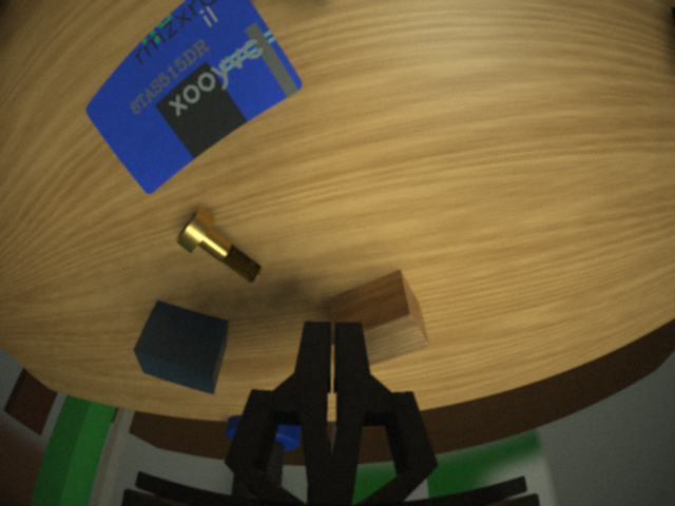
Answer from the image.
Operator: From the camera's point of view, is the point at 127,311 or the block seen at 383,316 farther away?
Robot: the point at 127,311
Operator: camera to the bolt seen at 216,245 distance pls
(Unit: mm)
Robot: about 119 millimeters
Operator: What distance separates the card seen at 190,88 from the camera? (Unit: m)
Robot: about 0.089 meters
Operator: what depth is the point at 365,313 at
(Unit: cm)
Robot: about 13.6 centimeters
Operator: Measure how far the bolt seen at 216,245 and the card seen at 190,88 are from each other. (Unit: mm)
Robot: about 65 millimeters
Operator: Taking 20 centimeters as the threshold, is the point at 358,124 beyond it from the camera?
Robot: nope
